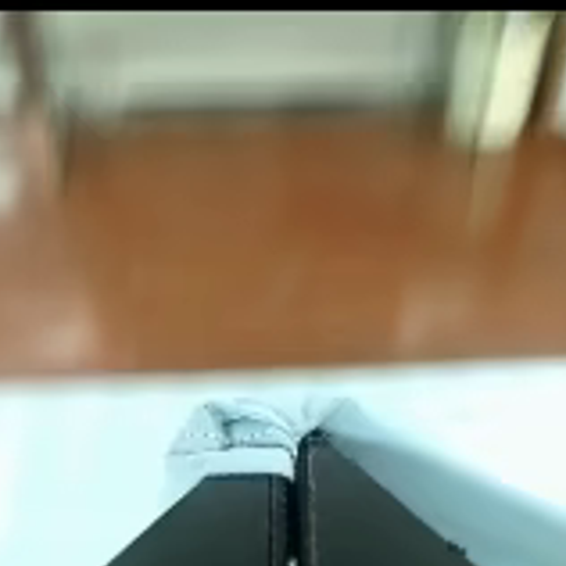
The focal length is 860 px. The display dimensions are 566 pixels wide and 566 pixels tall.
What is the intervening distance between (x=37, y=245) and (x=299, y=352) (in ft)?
1.337

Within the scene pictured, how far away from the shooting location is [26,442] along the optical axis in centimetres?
91.4

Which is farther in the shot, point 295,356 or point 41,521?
point 295,356

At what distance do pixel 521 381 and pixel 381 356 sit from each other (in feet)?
0.540

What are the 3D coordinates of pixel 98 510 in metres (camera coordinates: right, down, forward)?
(-0.183, 0.226, 0.847)

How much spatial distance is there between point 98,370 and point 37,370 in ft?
0.229

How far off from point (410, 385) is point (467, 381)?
68 mm

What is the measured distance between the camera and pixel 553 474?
2.899ft

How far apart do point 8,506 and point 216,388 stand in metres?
0.256

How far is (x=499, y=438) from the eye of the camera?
3.021ft

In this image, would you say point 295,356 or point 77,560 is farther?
point 295,356

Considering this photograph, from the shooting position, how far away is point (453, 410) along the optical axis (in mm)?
954

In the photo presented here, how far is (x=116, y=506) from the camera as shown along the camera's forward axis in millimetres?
849

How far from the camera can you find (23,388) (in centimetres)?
97.5

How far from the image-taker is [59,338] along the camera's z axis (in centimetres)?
104.0

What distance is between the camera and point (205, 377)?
99.2 centimetres

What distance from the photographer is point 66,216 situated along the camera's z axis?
4.053ft

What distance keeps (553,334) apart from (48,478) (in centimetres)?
61.6

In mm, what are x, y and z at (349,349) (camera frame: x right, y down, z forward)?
(80, 80, 1032)

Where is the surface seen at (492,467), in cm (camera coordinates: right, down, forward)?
(22.0, 19.4, 89.0)
